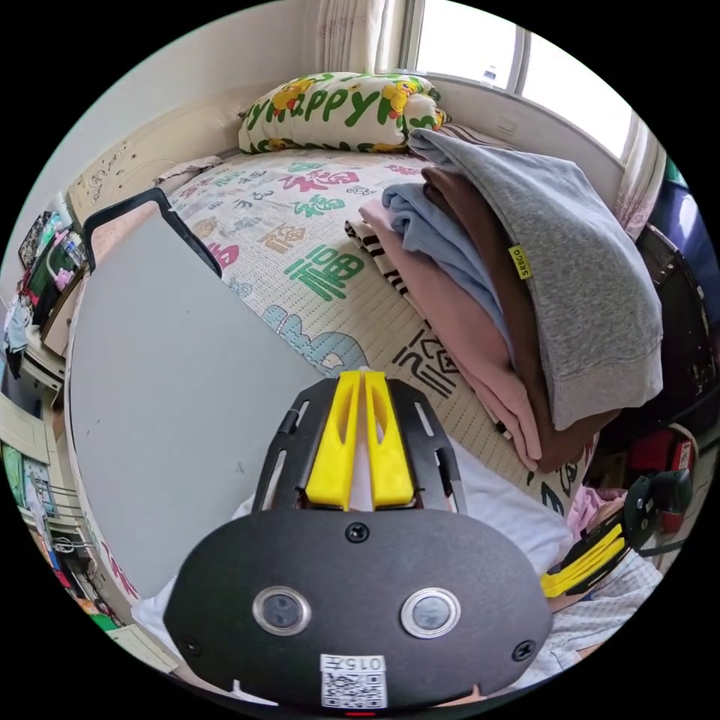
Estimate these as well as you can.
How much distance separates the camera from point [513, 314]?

16.2 cm.

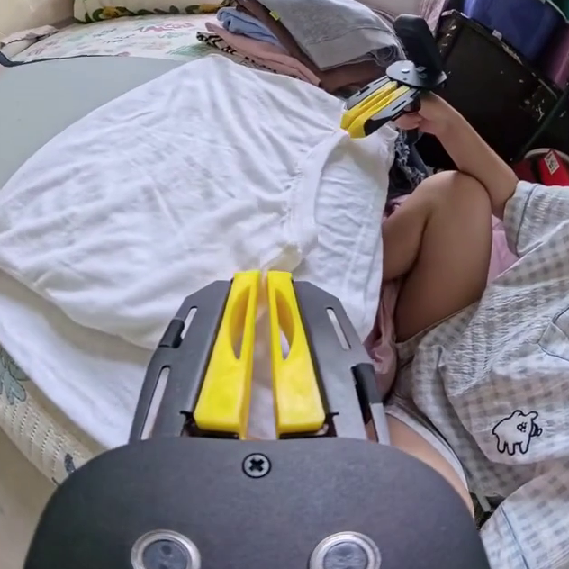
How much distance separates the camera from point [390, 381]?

45.7 cm.

